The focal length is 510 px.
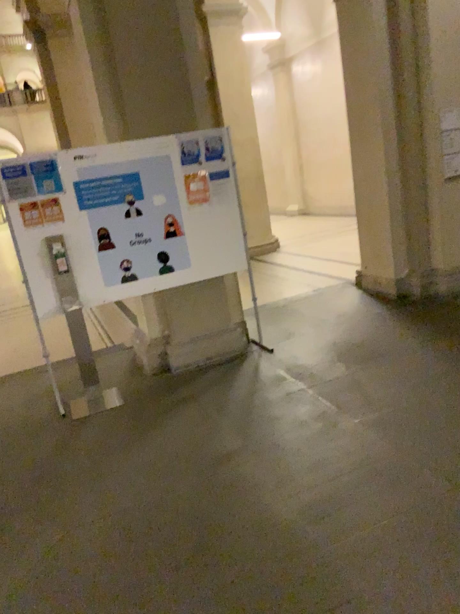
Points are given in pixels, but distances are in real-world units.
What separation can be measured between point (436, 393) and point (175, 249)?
227 centimetres

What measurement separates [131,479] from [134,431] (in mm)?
585

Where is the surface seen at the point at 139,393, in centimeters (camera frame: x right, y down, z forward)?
(-73, 75, 411)

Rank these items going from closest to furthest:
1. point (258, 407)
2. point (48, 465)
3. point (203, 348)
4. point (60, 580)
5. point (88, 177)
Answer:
point (60, 580) → point (48, 465) → point (258, 407) → point (88, 177) → point (203, 348)

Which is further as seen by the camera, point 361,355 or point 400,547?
point 361,355

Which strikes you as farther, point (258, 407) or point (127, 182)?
point (127, 182)

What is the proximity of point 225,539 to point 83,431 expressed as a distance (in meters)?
1.62

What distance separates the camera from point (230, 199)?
436 cm

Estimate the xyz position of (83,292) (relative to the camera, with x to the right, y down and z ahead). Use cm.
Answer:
(-113, -6, 397)

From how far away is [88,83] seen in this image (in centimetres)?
411

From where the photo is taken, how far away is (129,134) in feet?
13.1

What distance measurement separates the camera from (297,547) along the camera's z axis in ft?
7.13

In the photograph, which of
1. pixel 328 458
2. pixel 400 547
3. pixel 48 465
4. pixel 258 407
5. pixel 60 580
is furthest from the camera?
pixel 258 407

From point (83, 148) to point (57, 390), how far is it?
6.66 ft

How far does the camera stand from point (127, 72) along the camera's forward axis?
3902 mm

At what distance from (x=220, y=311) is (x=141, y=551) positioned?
98.7 inches

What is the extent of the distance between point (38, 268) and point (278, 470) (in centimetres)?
234

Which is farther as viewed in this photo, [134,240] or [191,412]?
[134,240]

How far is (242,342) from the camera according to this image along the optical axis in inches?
183

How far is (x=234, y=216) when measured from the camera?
14.5 feet

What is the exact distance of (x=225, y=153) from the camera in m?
4.28

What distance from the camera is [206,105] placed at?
434 centimetres

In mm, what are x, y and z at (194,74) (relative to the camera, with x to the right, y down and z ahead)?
(-284, -1838, 4137)
